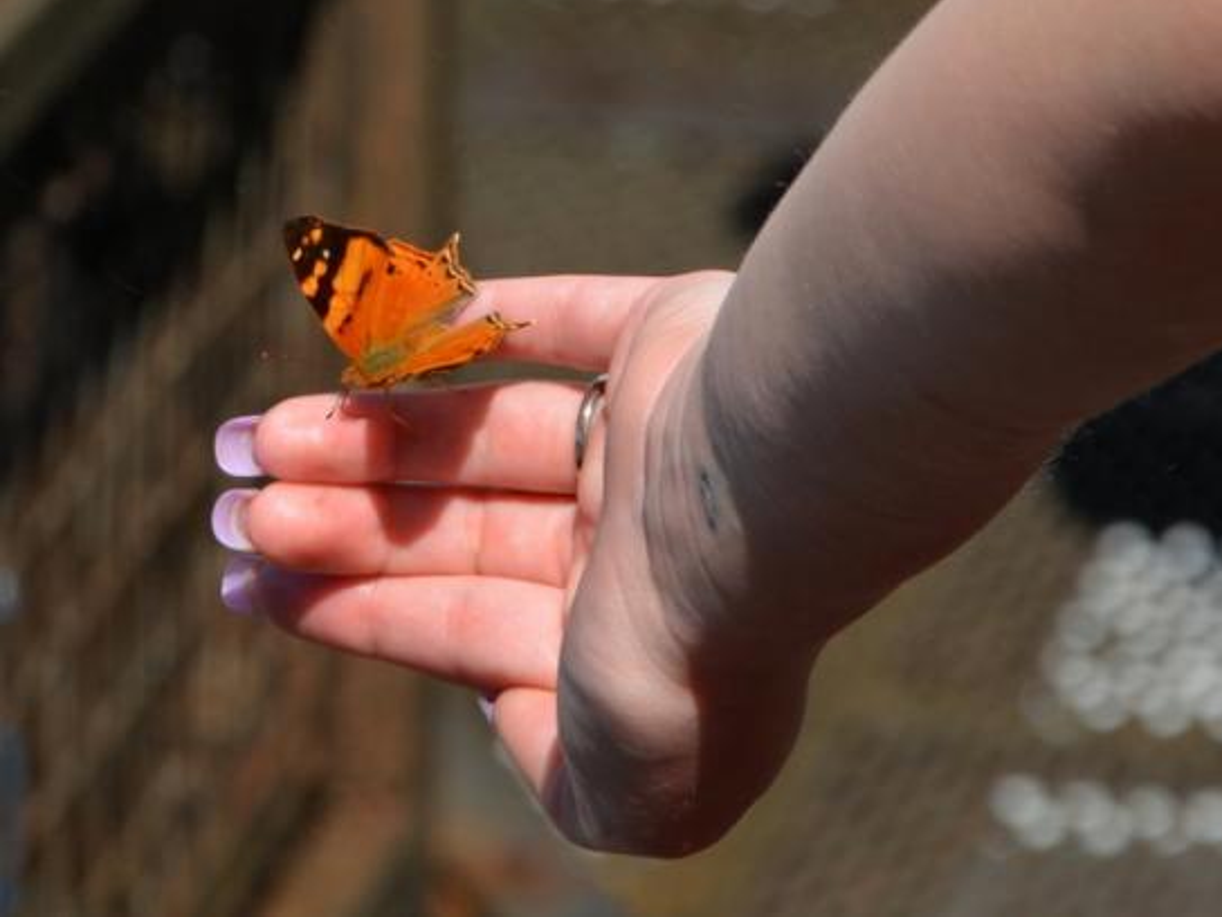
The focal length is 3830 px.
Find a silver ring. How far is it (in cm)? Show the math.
Location: (587, 416)
Edge pixels: (573, 466), (600, 374)
Span in pixels = sqrt((600 - 573)^2 + (466 - 374)^2) = 96 px
Real span ≈ 1.9 cm
Depth = focal length * real span / span in pixels = 3830 * 1.9 / 96 = 75.8 cm
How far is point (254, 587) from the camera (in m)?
0.81
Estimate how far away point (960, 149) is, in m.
0.61
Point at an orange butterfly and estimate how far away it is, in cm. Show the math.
Location: (389, 302)
Edge pixels: (284, 241), (481, 356)
Span in pixels = sqrt((481 - 284)^2 + (356 - 241)^2) = 228 px
Real span ≈ 4.6 cm
Depth = focal length * real span / span in pixels = 3830 * 4.6 / 228 = 77.3 cm
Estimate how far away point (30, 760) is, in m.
1.03
